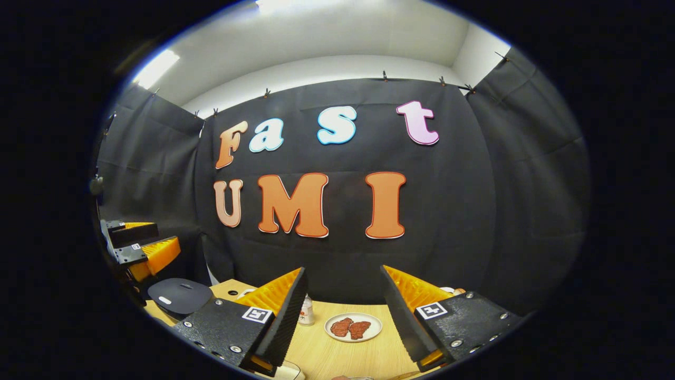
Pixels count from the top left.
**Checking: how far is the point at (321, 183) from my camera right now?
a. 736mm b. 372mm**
a. 736mm

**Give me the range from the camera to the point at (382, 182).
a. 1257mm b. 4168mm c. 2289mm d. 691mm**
d. 691mm

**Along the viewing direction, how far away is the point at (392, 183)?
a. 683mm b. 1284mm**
a. 683mm

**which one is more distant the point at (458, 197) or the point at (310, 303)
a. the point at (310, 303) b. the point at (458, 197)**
b. the point at (458, 197)

